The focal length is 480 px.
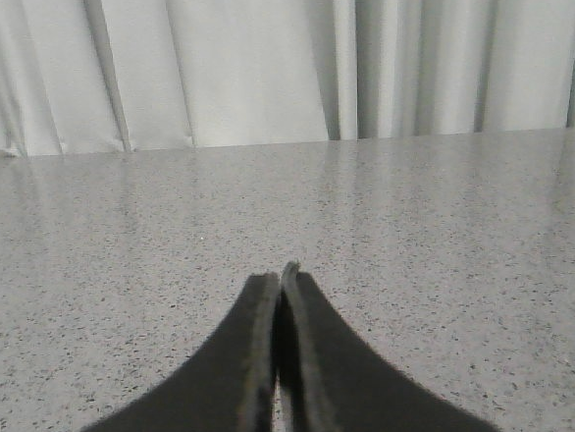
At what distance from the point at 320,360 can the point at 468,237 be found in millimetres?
333

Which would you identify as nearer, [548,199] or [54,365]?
[54,365]

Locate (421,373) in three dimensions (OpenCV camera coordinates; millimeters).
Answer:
(65, 77, 242)

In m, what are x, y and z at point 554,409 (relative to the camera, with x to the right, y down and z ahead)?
(0.117, 0.085, 0.219)

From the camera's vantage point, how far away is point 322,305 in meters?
0.102

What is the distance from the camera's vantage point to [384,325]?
279 mm

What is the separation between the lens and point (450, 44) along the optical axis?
2.204 feet

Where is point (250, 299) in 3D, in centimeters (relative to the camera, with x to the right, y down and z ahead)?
(-0.8, 1.8, 10.6)

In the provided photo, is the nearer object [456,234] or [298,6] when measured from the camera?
[456,234]

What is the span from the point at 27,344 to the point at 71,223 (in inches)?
7.25

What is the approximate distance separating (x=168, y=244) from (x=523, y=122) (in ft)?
1.925

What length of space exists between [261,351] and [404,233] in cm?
32.7

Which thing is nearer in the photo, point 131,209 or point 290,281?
point 290,281

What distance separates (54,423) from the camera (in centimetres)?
21.9

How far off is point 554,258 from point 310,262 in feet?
0.561

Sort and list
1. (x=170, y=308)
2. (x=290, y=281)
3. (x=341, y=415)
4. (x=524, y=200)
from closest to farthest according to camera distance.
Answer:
(x=341, y=415) < (x=290, y=281) < (x=170, y=308) < (x=524, y=200)

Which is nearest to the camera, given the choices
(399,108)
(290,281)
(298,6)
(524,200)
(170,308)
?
(290,281)

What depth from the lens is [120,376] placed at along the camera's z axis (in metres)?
0.246

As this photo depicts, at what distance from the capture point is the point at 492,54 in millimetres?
710

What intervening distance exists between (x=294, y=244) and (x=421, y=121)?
44.1cm

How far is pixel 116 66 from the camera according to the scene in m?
0.621

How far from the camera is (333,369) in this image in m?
0.075

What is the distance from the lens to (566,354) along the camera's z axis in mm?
252
